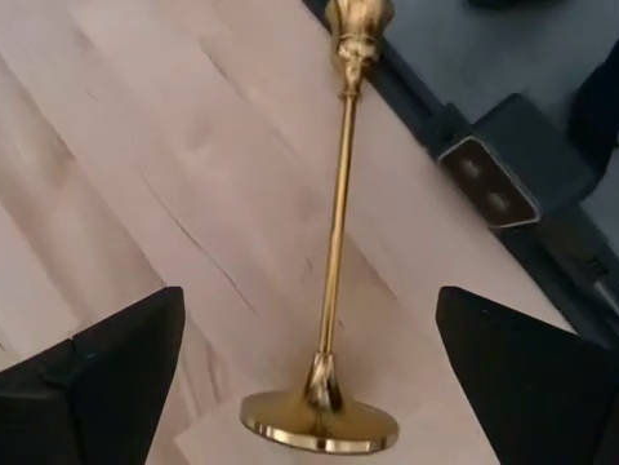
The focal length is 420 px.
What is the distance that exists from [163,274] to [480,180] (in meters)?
0.162

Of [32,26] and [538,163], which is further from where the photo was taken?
[32,26]

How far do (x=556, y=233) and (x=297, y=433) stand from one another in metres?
0.133

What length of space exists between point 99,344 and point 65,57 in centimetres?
22.9

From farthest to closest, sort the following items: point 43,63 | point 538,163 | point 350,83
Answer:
point 43,63
point 350,83
point 538,163

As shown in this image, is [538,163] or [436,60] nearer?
[538,163]

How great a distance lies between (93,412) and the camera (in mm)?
61

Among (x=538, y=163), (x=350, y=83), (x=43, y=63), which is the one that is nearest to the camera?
(x=538, y=163)

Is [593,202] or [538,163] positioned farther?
[593,202]

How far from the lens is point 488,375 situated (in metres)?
0.088

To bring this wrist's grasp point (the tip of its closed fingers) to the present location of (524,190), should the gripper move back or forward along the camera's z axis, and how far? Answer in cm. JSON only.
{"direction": "forward", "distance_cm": 5.5}

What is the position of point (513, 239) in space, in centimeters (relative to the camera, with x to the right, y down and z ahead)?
(10.0, 0.4, 21.3)

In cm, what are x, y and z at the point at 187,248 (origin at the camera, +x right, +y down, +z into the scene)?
(-6.6, 0.9, 22.0)

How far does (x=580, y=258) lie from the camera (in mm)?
187

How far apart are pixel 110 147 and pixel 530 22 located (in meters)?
0.235

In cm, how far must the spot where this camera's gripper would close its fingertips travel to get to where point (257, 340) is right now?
11.6

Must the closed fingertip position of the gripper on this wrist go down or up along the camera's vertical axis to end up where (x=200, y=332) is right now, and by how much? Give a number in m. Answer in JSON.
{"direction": "down", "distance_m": 0.033}

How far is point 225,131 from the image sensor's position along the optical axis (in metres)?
0.224

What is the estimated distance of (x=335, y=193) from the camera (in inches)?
8.07

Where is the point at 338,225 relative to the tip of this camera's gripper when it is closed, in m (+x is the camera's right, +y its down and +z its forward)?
(0.012, -0.023, 0.092)

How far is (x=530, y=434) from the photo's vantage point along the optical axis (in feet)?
0.253

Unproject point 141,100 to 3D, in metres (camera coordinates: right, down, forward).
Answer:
(-0.095, -0.074, 0.228)

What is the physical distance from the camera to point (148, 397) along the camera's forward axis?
8.2 centimetres

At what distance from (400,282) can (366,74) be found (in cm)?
10.6

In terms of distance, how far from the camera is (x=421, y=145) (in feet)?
0.720

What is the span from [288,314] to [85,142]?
149 millimetres

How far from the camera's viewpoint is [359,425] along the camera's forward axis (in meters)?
0.161
